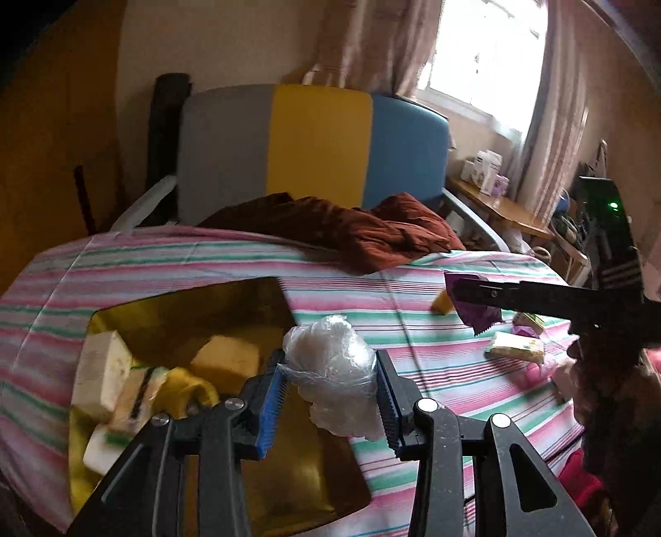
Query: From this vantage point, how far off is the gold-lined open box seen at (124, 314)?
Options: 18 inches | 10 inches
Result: 10 inches
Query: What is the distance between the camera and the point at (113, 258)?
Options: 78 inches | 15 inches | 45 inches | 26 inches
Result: 15 inches
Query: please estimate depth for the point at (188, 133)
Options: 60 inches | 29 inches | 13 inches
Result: 29 inches
